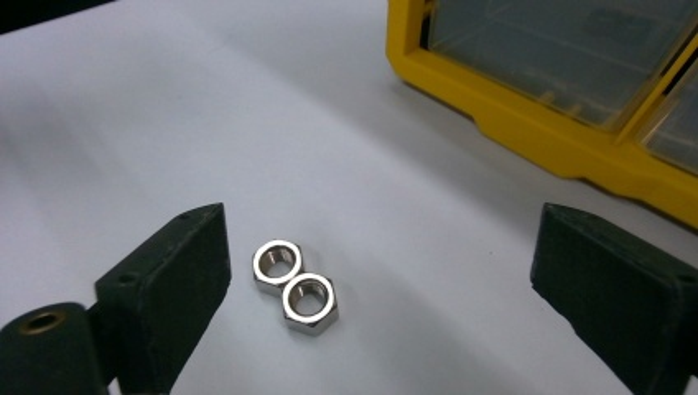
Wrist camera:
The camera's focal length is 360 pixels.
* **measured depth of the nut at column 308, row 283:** 14.3 centimeters
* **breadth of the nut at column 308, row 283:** 2.0 centimeters
